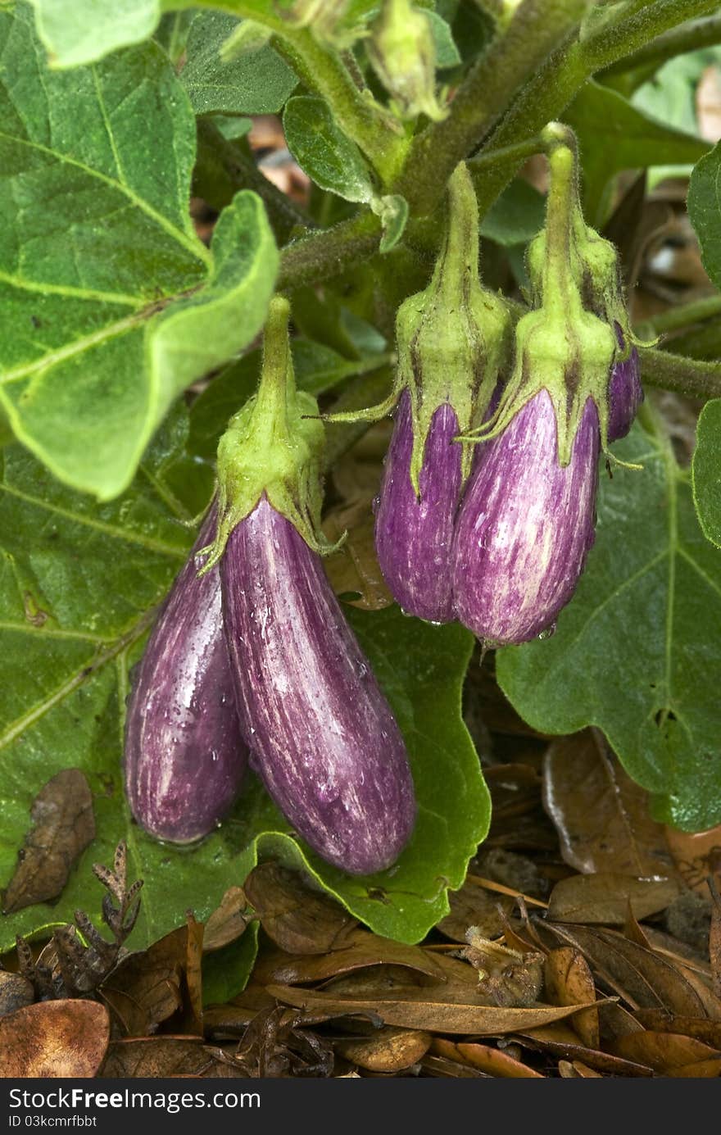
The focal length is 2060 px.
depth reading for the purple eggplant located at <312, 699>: 17.4 inches
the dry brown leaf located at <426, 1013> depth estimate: 18.3 inches
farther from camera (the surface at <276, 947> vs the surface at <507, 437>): the surface at <276, 947>
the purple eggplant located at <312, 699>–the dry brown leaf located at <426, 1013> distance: 3.1 inches
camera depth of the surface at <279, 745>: 17.4 inches
